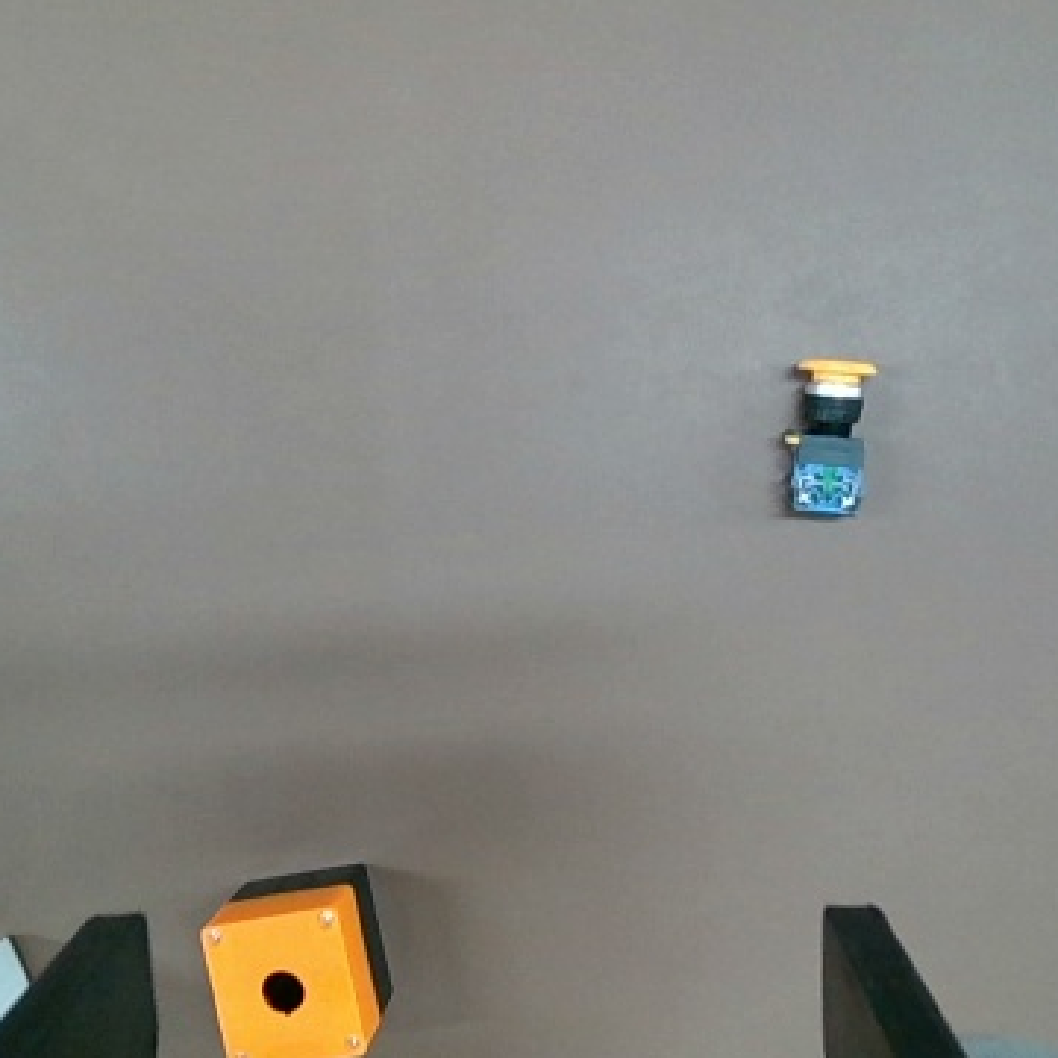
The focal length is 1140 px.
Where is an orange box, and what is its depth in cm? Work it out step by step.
Position in the image: (292, 950)
Edge pixels: (213, 988), (383, 954)
Size in pixels = √((383 − 213)² + (988 − 954)²) = 173 px
Real size ≈ 8.6 cm
Depth = focal length × real size ÷ size in pixels = 1140 × 8.6 ÷ 173 = 56.7 cm
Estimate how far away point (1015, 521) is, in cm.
58.2
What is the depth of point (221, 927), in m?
0.562
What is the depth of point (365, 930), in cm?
59.8
